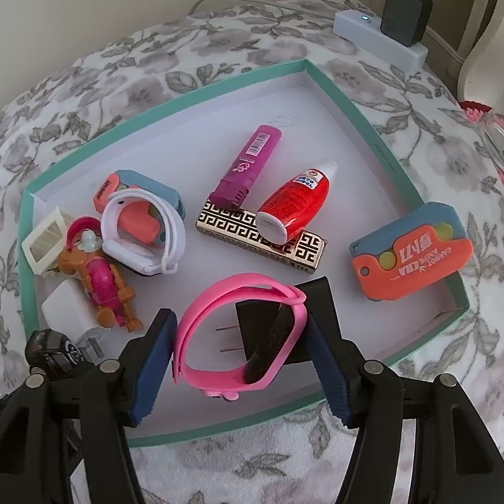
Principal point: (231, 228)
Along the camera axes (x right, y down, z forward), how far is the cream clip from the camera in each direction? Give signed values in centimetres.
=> (-15.1, 0.0, 17.6)
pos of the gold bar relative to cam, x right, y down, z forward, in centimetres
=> (1.5, -0.3, 15.1)
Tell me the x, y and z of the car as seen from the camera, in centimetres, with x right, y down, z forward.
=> (-10.4, 6.2, 12.0)
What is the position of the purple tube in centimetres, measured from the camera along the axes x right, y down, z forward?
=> (0.7, -4.9, 17.0)
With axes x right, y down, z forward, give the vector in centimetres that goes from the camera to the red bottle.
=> (2.9, -2.0, 14.2)
